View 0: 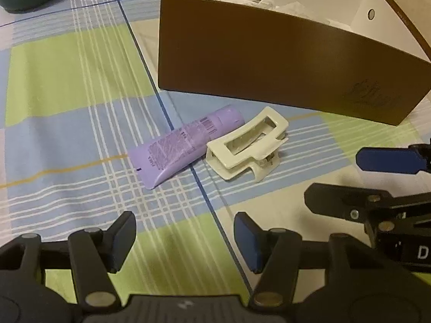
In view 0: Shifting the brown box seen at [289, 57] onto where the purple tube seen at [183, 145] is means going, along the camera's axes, 103 mm left, 86 mm down and 2 mm forward.
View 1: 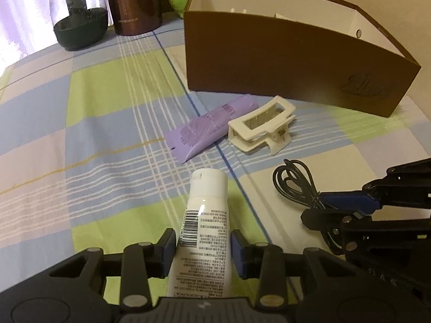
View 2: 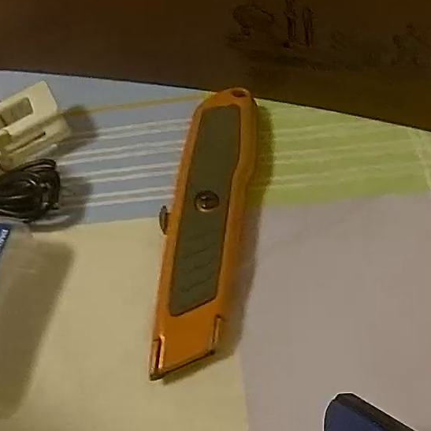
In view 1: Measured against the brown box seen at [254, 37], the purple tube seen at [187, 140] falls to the left in the image.
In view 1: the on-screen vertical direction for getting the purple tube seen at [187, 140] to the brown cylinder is up
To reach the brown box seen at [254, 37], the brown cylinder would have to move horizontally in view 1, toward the right.
